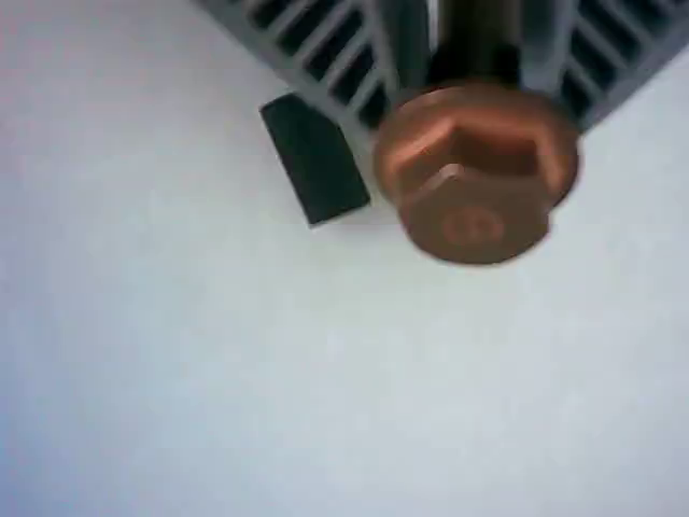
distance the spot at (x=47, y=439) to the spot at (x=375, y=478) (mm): 163
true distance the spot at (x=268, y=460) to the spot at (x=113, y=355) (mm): 95
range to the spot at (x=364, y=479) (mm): 257
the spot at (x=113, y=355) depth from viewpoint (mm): 248
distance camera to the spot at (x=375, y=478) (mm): 258
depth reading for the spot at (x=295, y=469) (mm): 252
